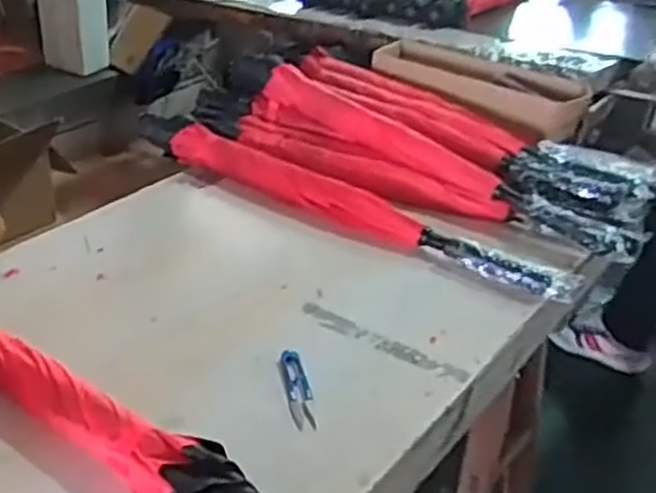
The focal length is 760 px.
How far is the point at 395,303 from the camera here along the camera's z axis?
0.994 meters

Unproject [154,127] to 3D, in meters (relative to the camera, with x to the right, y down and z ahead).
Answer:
(-0.300, -0.205, 1.297)

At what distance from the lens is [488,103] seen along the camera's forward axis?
1534 mm

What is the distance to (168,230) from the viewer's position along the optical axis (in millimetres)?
1092

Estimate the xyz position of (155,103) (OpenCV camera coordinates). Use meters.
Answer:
(-0.659, -0.543, 2.864)

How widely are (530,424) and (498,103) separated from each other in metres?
0.597

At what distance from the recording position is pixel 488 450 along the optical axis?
1354 mm

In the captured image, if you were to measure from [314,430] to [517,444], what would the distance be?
77.6 centimetres

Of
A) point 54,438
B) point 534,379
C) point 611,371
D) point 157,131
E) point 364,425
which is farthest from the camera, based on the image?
point 611,371

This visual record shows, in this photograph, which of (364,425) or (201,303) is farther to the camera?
(201,303)

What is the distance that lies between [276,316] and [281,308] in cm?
1.9

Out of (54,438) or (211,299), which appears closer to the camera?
(54,438)

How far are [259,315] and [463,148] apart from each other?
0.502 metres

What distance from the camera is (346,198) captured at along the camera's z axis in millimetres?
1167

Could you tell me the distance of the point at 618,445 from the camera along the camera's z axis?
5.792 ft

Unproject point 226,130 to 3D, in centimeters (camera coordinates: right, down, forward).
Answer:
(-17.7, -19.8, 130.6)

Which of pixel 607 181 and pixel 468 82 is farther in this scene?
pixel 468 82

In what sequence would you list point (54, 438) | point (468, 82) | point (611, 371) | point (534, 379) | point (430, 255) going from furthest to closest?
point (611, 371) → point (468, 82) → point (534, 379) → point (430, 255) → point (54, 438)

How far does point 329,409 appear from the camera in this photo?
2.656ft

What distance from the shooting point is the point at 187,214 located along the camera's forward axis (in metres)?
1.148

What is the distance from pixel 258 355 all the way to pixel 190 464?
0.238m

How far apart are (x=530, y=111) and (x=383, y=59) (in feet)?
1.189

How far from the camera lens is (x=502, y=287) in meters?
1.052
